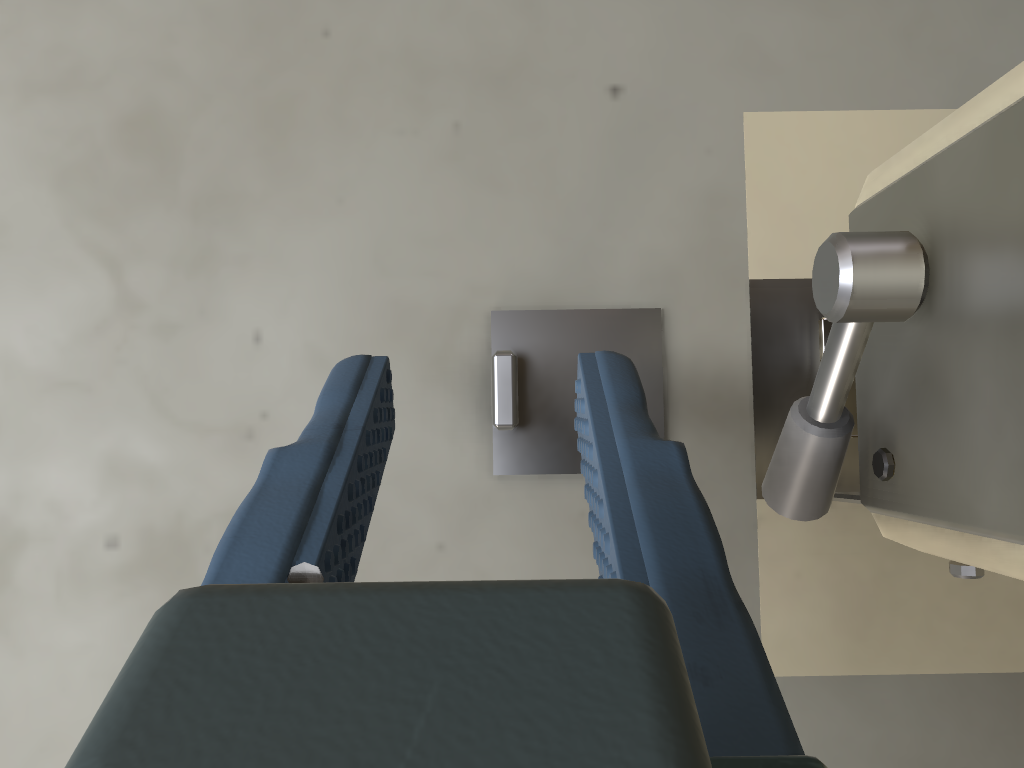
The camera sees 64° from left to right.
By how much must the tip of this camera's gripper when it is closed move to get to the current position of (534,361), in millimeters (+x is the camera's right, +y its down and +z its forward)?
(13, -8, 92)

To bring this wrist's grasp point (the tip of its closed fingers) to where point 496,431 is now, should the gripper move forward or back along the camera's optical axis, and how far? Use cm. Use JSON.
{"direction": "forward", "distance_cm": 9.1}

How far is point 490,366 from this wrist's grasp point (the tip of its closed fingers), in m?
0.094

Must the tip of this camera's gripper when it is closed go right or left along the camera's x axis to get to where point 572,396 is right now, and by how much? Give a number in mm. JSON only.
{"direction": "right", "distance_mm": 25}

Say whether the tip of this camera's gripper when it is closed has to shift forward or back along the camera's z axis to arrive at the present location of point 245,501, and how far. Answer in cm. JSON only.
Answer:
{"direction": "back", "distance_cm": 5.2}

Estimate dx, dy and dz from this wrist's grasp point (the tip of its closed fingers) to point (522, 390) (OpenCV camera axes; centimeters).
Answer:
(0.9, 0.1, 9.1)

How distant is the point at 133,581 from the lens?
25.8 cm

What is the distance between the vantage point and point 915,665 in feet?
0.842

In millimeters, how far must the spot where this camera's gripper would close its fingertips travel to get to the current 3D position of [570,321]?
98

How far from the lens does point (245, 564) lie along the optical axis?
0.338 ft

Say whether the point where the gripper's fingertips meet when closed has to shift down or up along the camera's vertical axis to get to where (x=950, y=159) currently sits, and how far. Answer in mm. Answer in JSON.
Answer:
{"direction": "up", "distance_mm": 36}

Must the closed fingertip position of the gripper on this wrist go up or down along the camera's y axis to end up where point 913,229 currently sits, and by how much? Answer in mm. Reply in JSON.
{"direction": "up", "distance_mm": 28}

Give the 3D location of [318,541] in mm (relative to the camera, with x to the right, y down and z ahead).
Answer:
(-25, 21, 108)

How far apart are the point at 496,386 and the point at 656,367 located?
53 millimetres

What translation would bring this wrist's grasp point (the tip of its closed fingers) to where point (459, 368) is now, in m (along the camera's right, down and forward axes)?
(-0.011, -0.006, 0.094)

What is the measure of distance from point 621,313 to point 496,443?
5.7cm

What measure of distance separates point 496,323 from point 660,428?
6.2cm

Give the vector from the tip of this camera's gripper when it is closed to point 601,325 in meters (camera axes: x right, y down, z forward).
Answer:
(0.034, -0.020, 0.093)

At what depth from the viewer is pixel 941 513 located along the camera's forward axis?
5.24 inches

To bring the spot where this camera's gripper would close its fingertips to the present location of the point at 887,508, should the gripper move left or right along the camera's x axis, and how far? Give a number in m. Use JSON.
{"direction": "right", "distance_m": 0.075}
